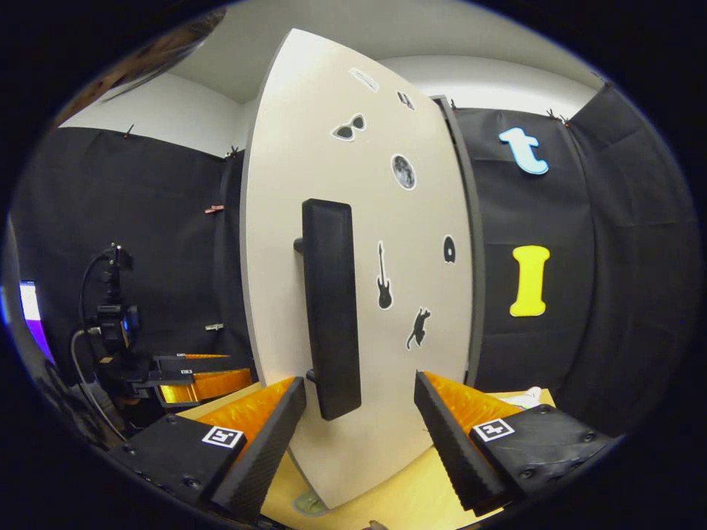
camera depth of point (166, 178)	80 cm
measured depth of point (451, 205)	26 cm
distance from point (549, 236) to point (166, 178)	161 cm
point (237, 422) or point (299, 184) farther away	Point (299, 184)
